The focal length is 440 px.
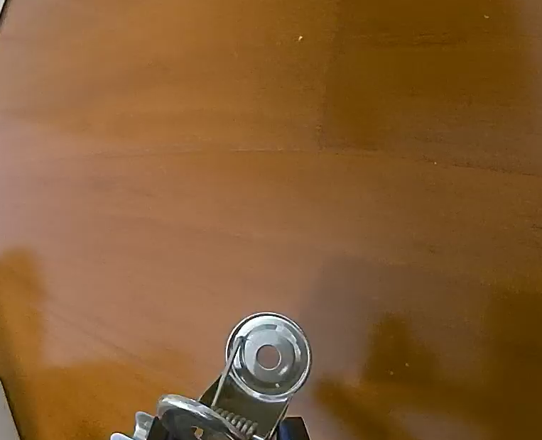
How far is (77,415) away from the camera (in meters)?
0.272

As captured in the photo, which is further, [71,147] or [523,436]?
[71,147]

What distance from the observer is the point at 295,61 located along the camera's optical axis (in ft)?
0.721

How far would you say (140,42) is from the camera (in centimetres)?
30.6

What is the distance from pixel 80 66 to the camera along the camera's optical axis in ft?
1.168

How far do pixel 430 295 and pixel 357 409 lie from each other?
0.055 meters

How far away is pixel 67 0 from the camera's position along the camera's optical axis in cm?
42.5

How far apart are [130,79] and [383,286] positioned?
235 millimetres

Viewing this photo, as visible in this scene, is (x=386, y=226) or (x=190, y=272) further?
(x=190, y=272)

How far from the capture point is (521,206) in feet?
0.485

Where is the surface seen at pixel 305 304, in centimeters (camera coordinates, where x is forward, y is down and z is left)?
(19.0, 3.6, -1.5)

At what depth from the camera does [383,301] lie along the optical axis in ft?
0.560

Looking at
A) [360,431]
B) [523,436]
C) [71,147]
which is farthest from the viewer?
[71,147]

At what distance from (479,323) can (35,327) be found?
33.1 centimetres

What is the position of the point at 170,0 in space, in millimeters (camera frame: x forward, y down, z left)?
(297, -170, 69)

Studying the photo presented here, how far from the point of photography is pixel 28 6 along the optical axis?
51.1 cm

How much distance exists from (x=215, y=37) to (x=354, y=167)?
0.134m
